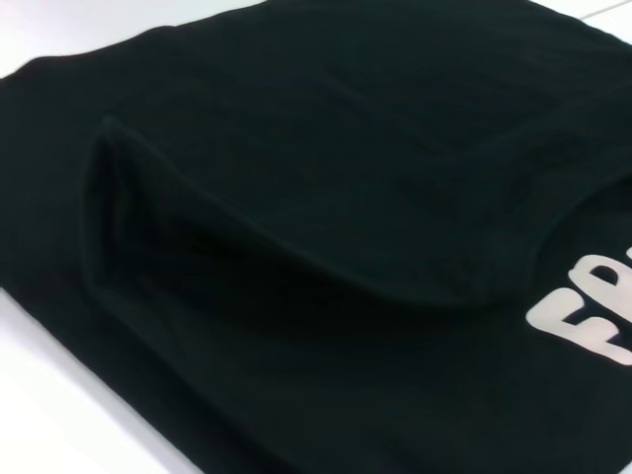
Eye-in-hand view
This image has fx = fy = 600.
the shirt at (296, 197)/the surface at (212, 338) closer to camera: The surface at (212, 338).
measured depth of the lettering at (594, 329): 26.8 centimetres.
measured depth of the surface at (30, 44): 45.4 centimetres.
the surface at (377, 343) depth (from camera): 25.8 centimetres.
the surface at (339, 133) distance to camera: 37.6 centimetres.
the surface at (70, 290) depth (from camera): 26.8 centimetres.
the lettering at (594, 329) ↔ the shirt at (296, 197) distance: 16.0 centimetres.
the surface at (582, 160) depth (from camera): 36.6 centimetres.
